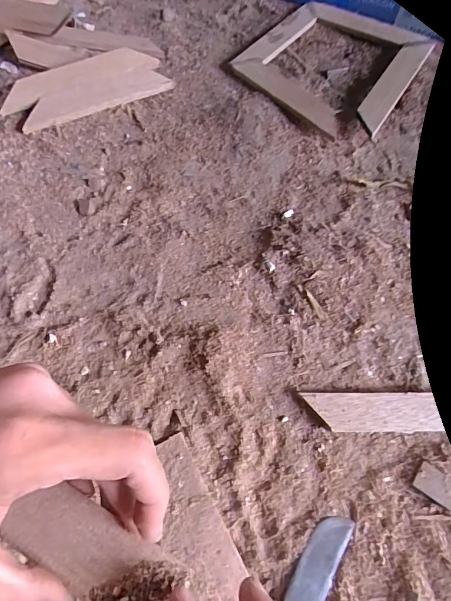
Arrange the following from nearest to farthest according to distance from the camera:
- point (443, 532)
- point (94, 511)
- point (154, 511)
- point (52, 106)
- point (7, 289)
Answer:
1. point (154, 511)
2. point (94, 511)
3. point (443, 532)
4. point (7, 289)
5. point (52, 106)

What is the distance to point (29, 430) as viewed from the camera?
13.7 centimetres

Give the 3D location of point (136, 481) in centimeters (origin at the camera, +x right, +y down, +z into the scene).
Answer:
(-3.5, 7.2, 15.6)

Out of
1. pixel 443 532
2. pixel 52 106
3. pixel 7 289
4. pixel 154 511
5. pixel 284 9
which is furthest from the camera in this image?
pixel 284 9

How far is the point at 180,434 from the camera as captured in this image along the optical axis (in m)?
0.36

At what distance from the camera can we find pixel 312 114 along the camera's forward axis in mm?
502

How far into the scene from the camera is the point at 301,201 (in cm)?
46.0

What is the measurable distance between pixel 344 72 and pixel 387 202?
0.731 feet

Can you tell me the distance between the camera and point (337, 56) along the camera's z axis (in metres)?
0.57

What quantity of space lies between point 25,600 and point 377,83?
61.2 centimetres

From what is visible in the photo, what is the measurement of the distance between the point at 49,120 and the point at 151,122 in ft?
0.43

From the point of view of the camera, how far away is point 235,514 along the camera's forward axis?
340mm

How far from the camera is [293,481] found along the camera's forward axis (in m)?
0.35

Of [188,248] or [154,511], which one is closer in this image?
[154,511]

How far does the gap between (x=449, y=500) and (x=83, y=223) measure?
46.2 centimetres

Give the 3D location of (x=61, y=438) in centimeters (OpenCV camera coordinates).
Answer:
(-5.9, 5.0, 14.2)

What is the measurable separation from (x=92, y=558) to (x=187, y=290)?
0.872 ft

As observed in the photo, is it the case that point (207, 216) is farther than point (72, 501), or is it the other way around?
point (207, 216)

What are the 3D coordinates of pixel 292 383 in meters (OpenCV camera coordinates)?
(0.065, 0.081, 0.380)

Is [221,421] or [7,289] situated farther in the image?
[7,289]

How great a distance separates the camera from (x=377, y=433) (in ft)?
1.21

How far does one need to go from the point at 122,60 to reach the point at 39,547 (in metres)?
0.56

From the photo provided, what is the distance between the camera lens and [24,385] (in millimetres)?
151
